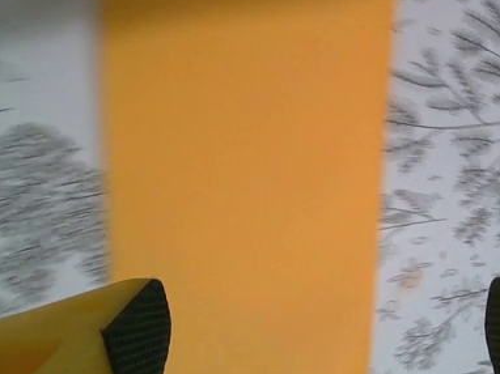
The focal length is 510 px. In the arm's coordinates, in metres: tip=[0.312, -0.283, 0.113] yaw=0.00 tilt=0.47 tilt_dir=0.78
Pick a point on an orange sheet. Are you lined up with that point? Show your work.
Orange sheet: pixel (244, 42)
Going straight down, the gripper lands at: (232, 178)
Gap right in the picture: about 0.006 m
Gap up in the picture: about 0.049 m
Picture right, in the arm's axes = (cos(yaw), sin(yaw)) = (cos(0.00), sin(0.00)) = (1.000, 0.000)
Picture up, in the arm's axes = (-sin(yaw), cos(yaw)) = (0.000, 1.000)
Move = gap right * picture right + gap up * picture up = 0.006 * (1.000, 0.000) + 0.049 * (0.000, 1.000) = (0.006, 0.049) m
New position = tip + move = (0.312, -0.283) + (0.006, 0.049) = (0.318, -0.234) m
Length of the move = sqrt(0.006^2 + 0.049^2) = 0.049 m
Lined up (within 0.02 m)? 0.049 >= 0.02, so no
